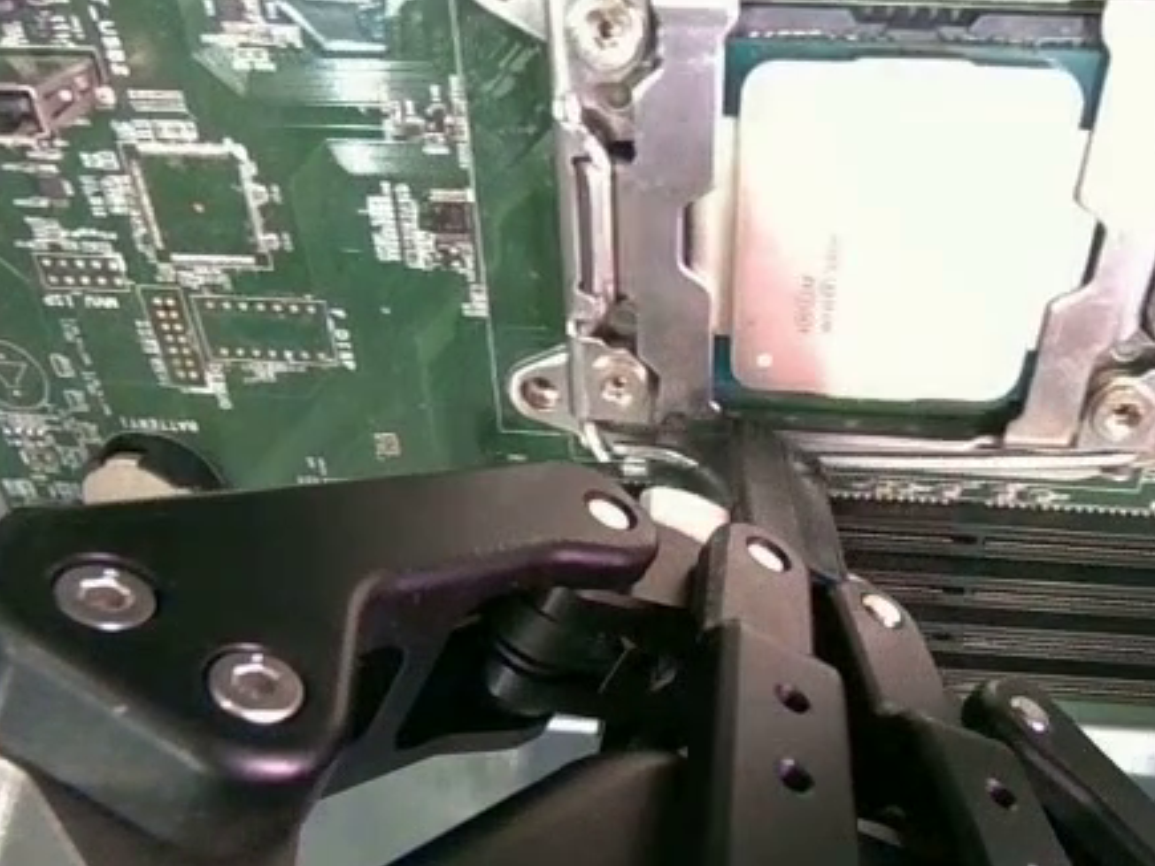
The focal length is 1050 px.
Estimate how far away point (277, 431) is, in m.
0.167
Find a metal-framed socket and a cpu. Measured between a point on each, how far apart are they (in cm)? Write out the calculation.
Metal-framed socket: pixel (635, 203), depth ≈ 13.1 cm
Cpu: pixel (901, 229), depth ≈ 12.9 cm
Difference across the image ≈ 3.3 cm
Depth difference = 13.1 - 12.9 = 0.2 cm
Total distance = sqrt(difference across the image^2 + depth difference^2) = sqrt(3.3^2 + 0.2^2) = 3.3 cm
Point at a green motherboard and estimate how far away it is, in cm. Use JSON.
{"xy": [237, 203], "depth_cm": 14.3}
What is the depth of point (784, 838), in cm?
7.5
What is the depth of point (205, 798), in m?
0.065
